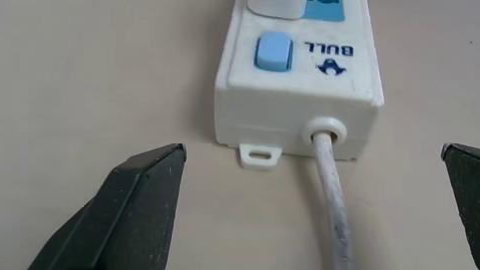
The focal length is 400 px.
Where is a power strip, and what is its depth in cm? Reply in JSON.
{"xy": [296, 78], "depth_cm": 13.1}
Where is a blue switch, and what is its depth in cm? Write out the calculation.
Position in the image: (273, 53)
Endpoints: (255, 51), (291, 51)
Size in pixels = 291 - 255 = 36 px
Physical size ≈ 1.2 cm
Depth = focal length * physical size / size in pixels = 400 * 1.2 / 36 = 13.3 cm
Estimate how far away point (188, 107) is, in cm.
16.3
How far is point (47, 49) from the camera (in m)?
0.174
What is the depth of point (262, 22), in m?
0.149
